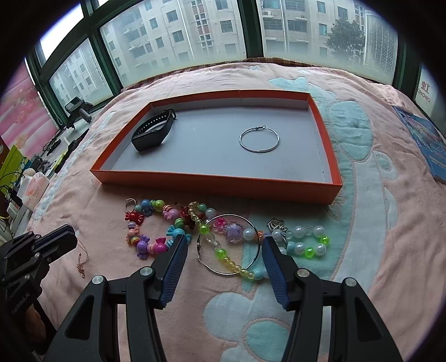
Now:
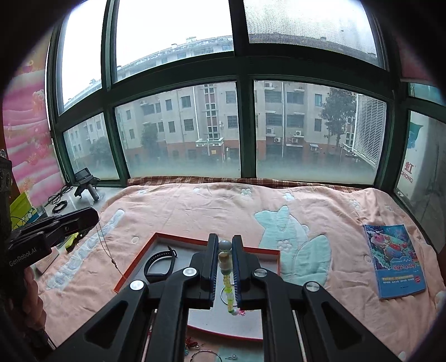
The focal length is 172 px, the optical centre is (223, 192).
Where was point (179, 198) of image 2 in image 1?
[178, 82]
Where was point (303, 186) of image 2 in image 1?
[318, 67]
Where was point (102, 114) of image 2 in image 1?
[87, 40]
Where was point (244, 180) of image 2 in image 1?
[251, 59]
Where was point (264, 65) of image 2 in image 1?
out of view
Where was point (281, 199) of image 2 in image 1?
[296, 72]
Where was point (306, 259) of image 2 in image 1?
[342, 114]
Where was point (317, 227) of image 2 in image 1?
[344, 95]
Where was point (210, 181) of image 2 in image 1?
[212, 65]
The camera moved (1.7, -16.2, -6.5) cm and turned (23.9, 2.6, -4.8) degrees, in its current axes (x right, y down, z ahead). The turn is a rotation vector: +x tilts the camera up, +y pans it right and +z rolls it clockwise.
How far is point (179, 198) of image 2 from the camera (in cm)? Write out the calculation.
Same point in image 1: (178, 82)
Lens distortion: too large to triangulate
Depth ~ 58.4 cm
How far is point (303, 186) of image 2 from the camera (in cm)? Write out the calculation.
Same point in image 1: (318, 67)
Lens distortion: too large to triangulate
Depth ~ 57.3 cm
